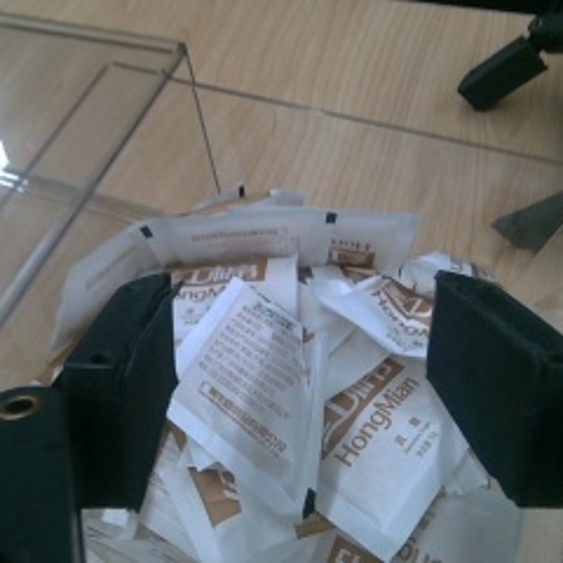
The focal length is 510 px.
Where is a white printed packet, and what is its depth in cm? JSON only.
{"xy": [247, 402], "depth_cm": 14.6}
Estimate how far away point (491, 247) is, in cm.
23.6
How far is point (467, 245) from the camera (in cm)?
23.3
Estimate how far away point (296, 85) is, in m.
0.317
